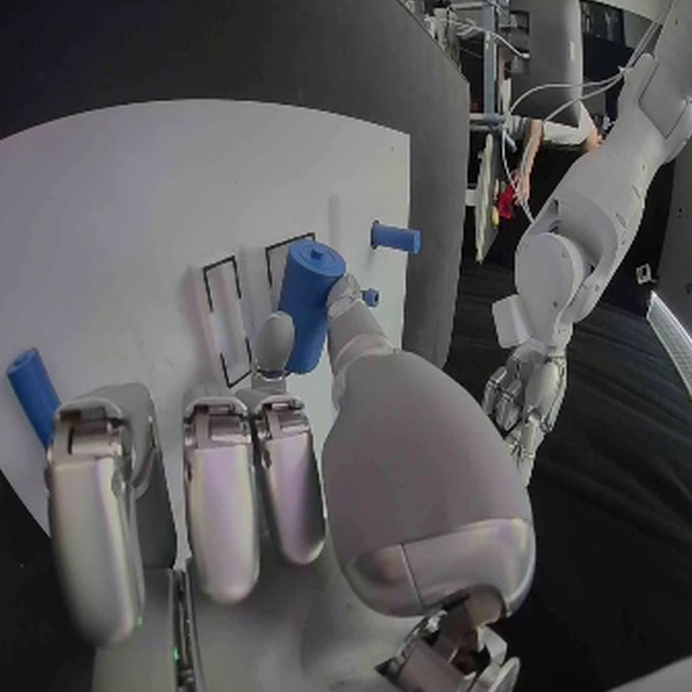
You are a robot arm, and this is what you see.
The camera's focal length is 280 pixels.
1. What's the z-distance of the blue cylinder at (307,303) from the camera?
5.6 in.
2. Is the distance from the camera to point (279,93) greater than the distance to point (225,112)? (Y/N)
Y.
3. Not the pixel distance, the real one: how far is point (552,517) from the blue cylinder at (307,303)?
41.5 in.
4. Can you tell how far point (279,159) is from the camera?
5.9 in.
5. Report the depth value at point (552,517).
28.8 in.
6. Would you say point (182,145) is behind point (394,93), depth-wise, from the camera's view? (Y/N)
N.
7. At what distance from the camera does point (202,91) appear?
4.1 in.
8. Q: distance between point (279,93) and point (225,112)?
1.7 in.
